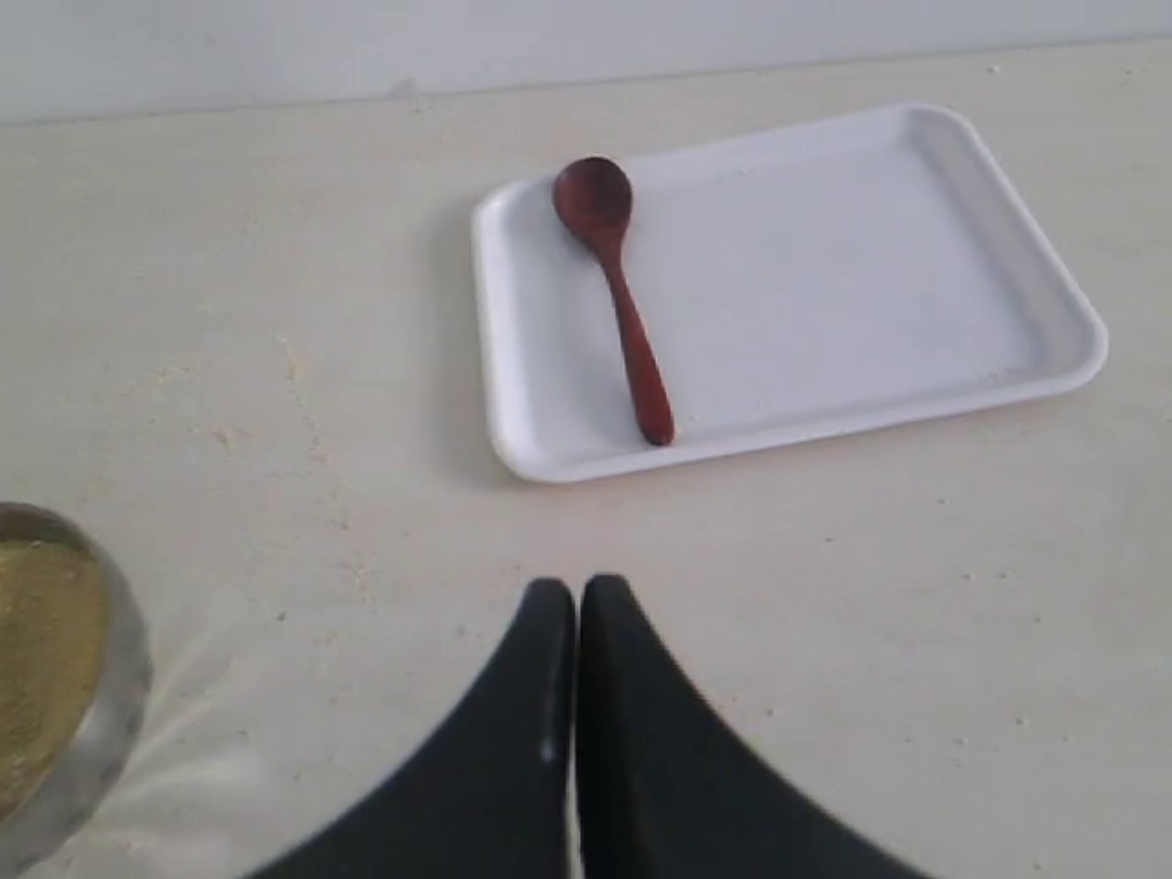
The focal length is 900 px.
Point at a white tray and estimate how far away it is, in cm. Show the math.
Pixel: (839, 275)
Edges: (481, 341), (1045, 237)
Apparent span = √((1045 - 481)² + (341 - 237)²) = 574 px
Actual span ≈ 26.2 cm
Distance from the camera = focal length × actual span / apparent span = 900 × 26.2 / 574 = 41.1 cm
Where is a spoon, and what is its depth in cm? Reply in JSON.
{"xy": [592, 191], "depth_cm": 47.1}
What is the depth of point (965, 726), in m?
0.307
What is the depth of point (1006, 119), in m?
0.477
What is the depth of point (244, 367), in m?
0.454
